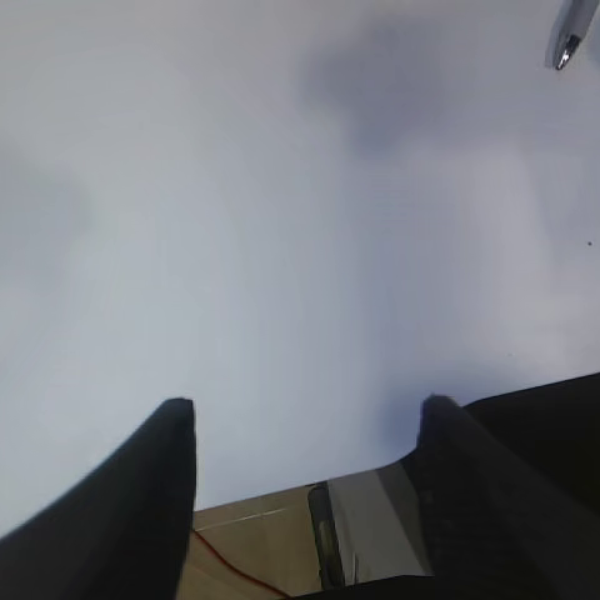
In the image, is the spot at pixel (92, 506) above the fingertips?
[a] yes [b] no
[b]
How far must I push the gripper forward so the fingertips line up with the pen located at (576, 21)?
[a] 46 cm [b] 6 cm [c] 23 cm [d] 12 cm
[c]
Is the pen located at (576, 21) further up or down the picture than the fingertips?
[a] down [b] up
[b]
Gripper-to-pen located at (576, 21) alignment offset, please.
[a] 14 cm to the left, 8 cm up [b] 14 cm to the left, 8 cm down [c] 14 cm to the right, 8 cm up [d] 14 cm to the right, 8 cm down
[c]
